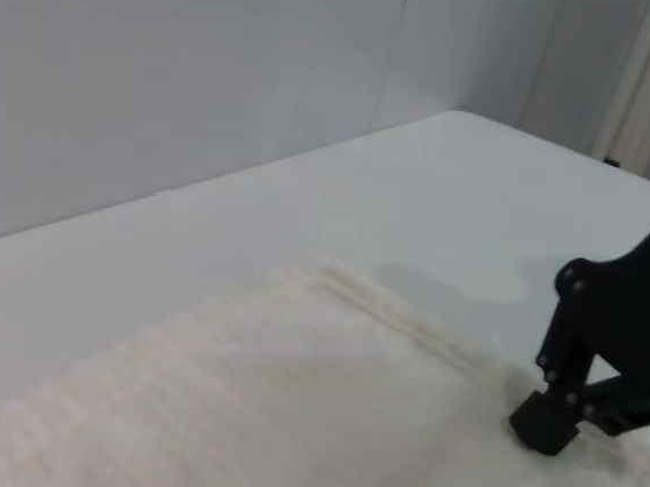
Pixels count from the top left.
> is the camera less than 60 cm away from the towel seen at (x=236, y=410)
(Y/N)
Y
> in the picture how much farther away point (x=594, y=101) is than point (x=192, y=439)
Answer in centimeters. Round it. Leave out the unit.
92
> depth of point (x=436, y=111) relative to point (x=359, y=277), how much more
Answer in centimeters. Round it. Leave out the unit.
34
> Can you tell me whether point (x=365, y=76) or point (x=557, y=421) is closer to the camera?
point (x=557, y=421)
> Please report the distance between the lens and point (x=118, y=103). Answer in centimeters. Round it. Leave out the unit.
38
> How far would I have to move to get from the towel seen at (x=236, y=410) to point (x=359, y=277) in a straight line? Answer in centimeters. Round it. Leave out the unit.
12
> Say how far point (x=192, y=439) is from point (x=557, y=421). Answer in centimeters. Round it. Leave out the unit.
14
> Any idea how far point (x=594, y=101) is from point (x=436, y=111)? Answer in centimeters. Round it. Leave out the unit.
58
